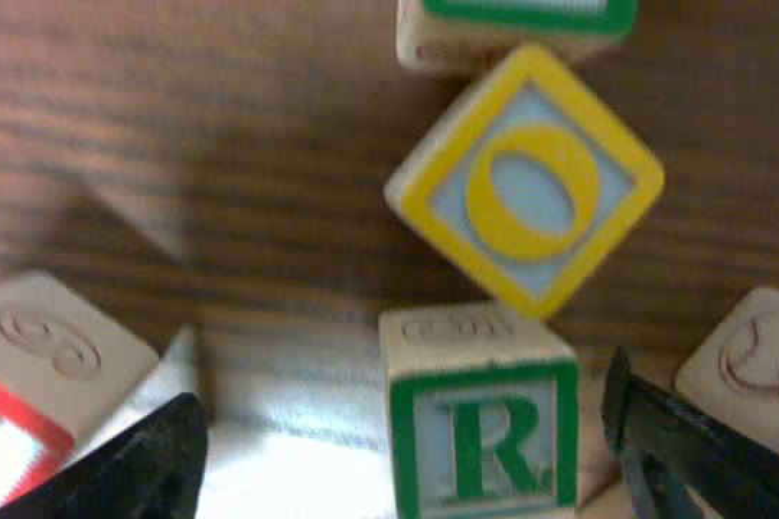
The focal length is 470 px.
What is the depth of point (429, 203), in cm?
6.6
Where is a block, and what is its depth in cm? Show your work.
Position in the image: (479, 365)
Endpoints: (389, 418), (576, 403)
Size in the image = sqrt((576 - 389)**2 + (418 - 403)**2) = 188 px
Actual size ~ 2.9 cm
Depth = focal length * actual size / size in the image = 470 * 2.9 / 188 = 7.2 cm
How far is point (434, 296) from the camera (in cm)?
10.1
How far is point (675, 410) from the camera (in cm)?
7.3
